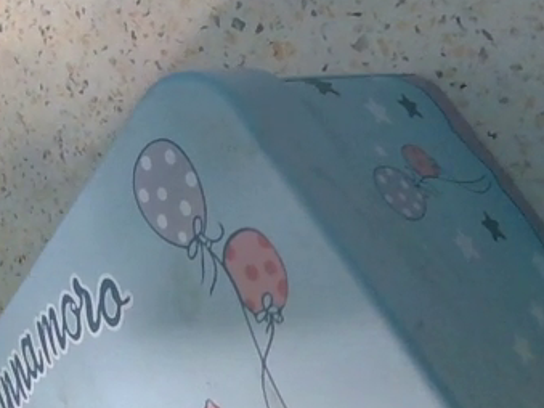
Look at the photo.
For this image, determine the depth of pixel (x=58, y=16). 9.1 inches.
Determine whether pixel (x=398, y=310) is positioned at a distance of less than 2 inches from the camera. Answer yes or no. No.
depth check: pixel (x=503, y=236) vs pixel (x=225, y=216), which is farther Pixel (x=503, y=236).
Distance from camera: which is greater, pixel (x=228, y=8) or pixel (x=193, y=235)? Pixel (x=228, y=8).
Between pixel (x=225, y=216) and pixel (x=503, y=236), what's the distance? 2.3 inches.
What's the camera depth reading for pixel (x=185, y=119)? 3.7 inches.
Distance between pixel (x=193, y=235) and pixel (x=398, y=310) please 1.4 inches.
